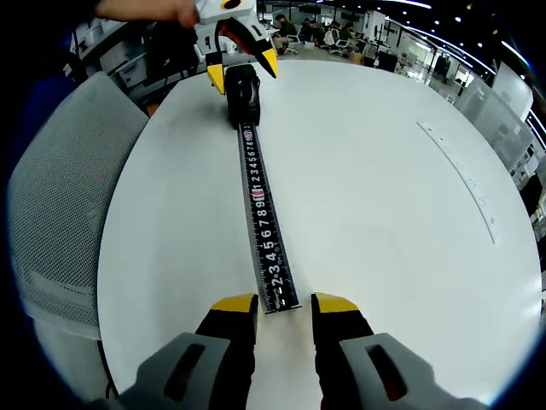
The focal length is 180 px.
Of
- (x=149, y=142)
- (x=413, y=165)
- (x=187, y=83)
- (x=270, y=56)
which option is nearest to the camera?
(x=270, y=56)

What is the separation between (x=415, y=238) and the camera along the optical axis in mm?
150

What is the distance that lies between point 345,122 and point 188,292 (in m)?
0.298

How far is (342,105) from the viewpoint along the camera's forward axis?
278mm

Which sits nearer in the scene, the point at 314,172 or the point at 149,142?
the point at 314,172

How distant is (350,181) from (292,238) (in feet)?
0.301

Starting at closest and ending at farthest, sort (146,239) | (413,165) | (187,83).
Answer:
1. (146,239)
2. (413,165)
3. (187,83)

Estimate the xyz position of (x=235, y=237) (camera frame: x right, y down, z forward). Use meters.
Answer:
(-0.039, 0.025, 0.156)

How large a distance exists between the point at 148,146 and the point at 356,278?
13.83 inches

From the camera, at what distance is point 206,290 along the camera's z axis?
132 mm

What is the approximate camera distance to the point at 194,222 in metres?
0.164

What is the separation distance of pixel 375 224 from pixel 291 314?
0.114m

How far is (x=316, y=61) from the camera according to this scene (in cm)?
46.6

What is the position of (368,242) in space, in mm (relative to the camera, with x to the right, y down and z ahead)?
(81, 30, 151)

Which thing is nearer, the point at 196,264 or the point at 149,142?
the point at 196,264

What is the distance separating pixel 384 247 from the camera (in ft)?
0.483

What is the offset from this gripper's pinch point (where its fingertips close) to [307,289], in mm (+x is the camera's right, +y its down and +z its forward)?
(18, 1, 7)

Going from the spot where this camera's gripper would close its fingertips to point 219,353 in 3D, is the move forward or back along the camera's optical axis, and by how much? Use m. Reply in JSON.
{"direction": "back", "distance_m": 0.075}

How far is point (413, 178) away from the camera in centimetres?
19.0

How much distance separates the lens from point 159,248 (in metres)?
0.150

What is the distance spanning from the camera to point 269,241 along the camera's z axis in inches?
5.45

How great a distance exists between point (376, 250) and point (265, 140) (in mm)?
182

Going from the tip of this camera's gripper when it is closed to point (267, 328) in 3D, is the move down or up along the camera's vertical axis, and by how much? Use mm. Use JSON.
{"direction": "down", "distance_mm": 29}

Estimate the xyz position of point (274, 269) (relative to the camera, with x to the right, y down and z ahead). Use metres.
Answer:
(-0.004, 0.043, 0.126)

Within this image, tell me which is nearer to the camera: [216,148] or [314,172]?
[314,172]

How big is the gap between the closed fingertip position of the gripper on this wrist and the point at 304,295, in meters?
0.017

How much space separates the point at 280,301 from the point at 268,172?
0.432ft
